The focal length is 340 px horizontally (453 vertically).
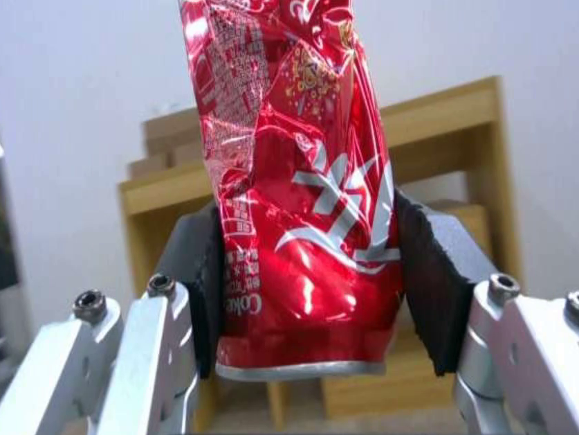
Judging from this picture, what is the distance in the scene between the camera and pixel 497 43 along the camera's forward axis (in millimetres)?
1441

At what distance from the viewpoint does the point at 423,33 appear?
1.486m

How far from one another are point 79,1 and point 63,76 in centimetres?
30.5

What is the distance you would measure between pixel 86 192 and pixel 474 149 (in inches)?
72.85

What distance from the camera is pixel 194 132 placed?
4.099 ft

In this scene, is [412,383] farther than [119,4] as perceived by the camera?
No

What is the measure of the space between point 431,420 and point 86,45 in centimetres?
200.5

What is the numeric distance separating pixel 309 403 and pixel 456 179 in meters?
0.949

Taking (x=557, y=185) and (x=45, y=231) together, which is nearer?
(x=557, y=185)

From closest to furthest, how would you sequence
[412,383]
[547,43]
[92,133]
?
[412,383] < [547,43] < [92,133]

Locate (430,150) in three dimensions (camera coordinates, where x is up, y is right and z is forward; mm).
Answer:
(193, 544, 1299)

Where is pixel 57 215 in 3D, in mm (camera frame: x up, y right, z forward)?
(8, -1289, 1829)

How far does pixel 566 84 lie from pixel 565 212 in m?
0.403

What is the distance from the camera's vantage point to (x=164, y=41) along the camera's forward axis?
1656mm

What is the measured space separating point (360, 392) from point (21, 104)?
205.2 cm

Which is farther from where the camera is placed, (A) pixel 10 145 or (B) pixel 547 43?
(A) pixel 10 145

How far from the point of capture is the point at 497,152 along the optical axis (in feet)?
3.291

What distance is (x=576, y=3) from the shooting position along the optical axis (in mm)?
1381

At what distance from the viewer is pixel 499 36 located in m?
1.436

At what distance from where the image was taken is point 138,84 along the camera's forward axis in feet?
5.563

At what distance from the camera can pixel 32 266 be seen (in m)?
1.875

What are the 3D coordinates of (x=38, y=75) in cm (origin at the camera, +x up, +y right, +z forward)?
(57.7, -135.5, 177.3)

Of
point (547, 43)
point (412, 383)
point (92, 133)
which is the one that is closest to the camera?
point (412, 383)
